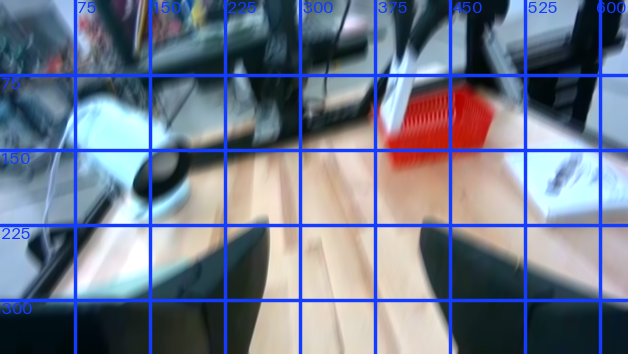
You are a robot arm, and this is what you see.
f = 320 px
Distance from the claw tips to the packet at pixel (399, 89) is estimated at 36.8 cm.
